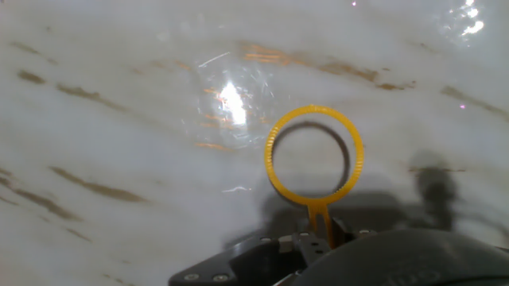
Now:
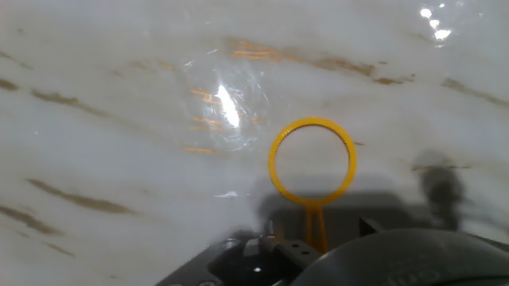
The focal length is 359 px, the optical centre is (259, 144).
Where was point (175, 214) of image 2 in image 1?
[185, 204]
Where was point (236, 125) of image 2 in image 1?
[244, 124]
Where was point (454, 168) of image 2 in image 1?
[449, 171]
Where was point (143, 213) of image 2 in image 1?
[156, 202]
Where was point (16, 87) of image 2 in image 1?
[42, 81]
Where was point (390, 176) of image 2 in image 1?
[389, 177]
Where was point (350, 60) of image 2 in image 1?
[354, 66]
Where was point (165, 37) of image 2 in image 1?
[182, 39]
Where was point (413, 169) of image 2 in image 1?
[410, 170]
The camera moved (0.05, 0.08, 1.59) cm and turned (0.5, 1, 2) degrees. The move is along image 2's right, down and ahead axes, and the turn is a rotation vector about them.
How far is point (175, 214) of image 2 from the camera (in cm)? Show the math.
In image 1: (185, 204)
Lens distortion: small
Corrected for the turn = (185, 204) rotated by (-0.5, -1, -2) degrees = (181, 210)
Parallax in x = 181 - 175 = 6 px, too small to triangulate
Depth by eye ≈ 24.2 cm
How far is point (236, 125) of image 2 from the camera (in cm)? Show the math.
In image 1: (244, 124)
Lens distortion: small
Corrected for the turn = (244, 124) rotated by (-0.5, -1, -2) degrees = (237, 128)
Parallax in y = 128 - 125 = 3 px, too small to triangulate
Depth by eye ≈ 24.4 cm
